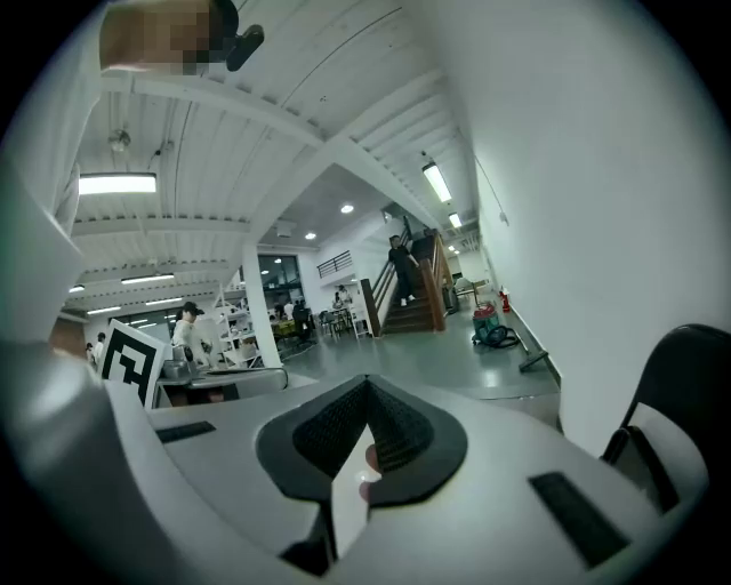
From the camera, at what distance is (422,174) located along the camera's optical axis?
2.397m

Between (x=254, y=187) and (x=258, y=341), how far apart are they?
2.382 metres

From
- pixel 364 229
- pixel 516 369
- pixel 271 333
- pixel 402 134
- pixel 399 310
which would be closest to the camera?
pixel 516 369

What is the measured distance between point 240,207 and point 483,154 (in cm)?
309.7

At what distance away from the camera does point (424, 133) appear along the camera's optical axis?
1560mm

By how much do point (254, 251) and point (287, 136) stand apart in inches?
85.28

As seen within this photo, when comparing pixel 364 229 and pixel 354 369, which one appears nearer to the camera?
pixel 354 369

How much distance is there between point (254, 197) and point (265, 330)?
214.7cm

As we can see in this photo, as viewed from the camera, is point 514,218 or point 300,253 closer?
point 514,218

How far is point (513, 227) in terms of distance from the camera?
1281mm

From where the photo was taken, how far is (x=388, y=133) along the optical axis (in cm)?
152.9

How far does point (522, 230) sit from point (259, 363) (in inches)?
161.49

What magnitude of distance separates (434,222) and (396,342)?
10.472 ft

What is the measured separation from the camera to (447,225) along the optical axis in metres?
4.364

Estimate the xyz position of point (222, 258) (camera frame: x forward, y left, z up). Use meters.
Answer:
(3.313, 3.435, 0.736)

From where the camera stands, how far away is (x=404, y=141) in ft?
5.501

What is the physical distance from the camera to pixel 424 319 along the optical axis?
3243mm

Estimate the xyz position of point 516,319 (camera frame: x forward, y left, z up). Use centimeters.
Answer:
(202.8, -214.6, -42.4)

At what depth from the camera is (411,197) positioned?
2.891 metres

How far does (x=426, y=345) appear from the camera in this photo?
2339mm

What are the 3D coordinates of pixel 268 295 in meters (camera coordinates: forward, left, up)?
(4.221, 2.642, -0.140)

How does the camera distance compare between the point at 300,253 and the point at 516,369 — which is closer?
the point at 516,369

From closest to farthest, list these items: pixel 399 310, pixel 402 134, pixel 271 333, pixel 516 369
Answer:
1. pixel 516 369
2. pixel 402 134
3. pixel 271 333
4. pixel 399 310
